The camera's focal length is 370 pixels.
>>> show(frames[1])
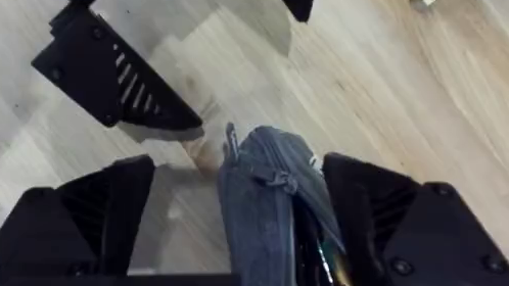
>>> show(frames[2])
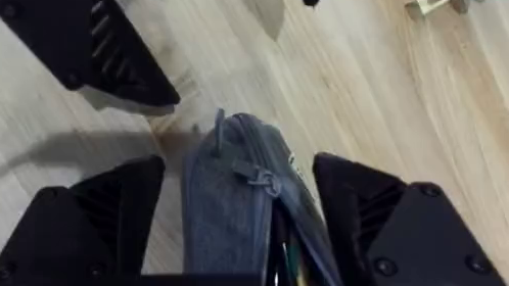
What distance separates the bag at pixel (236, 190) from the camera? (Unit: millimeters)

210 millimetres.

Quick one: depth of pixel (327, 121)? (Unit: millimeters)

316 millimetres.

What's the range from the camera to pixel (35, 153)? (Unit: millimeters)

241 millimetres.

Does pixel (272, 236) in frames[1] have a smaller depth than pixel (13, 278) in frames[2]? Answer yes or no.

No.

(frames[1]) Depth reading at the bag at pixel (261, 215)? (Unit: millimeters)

236 millimetres.

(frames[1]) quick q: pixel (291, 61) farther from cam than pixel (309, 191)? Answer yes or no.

Yes.

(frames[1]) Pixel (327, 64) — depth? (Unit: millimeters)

337 millimetres.

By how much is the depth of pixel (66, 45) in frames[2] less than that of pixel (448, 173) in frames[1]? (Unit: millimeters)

191 millimetres.

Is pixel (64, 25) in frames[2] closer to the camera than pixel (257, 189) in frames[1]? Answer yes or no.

Yes.

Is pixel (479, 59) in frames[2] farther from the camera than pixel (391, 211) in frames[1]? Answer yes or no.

Yes.

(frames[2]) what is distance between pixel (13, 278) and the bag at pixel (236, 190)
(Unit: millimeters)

121 millimetres.

